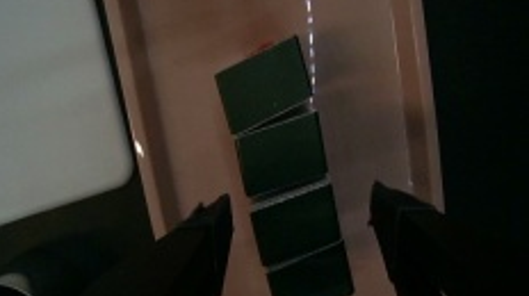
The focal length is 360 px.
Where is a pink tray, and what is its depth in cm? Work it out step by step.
Position in the image: (356, 12)
Opposite edges: (140, 171), (437, 136)
Apparent size = √((437 - 140)² + (171 - 136)²) = 299 px
True size ≈ 16.3 cm
Depth = focal length × true size / apparent size = 360 × 16.3 / 299 = 19.6 cm
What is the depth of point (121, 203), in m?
0.199
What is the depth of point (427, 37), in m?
0.203
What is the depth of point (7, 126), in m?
0.186
